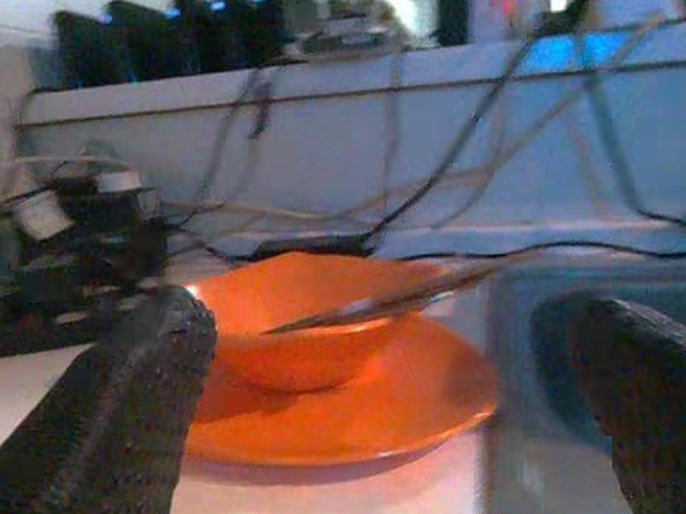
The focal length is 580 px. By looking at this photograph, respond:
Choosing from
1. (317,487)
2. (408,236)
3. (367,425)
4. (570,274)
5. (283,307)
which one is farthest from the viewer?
(408,236)

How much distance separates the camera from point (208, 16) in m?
0.761

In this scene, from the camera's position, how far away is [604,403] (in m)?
0.089

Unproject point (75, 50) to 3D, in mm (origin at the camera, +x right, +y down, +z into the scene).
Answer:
(-366, -283, 797)

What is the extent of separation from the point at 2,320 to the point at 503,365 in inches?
16.67

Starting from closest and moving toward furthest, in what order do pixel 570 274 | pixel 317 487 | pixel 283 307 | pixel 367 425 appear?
pixel 317 487
pixel 367 425
pixel 283 307
pixel 570 274

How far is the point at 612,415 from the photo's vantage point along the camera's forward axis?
3.41 inches

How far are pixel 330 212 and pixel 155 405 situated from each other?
62.5 cm

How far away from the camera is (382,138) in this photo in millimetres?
653

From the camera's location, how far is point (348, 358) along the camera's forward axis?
0.345m

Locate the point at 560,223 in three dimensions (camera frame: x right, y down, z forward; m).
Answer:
(0.243, -0.037, 0.643)

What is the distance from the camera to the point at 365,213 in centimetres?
68.3

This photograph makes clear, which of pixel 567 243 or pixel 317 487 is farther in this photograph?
pixel 567 243

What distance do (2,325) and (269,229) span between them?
1.059 ft

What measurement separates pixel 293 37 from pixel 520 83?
0.276 m

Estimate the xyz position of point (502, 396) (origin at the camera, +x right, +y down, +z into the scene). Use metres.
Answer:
(0.098, 0.086, 0.351)

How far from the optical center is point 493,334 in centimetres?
45.6

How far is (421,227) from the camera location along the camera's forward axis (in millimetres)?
686

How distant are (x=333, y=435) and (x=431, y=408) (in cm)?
6.0

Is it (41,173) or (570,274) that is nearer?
(570,274)

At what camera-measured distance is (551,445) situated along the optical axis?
11.66 inches

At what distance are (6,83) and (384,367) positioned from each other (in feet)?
2.300
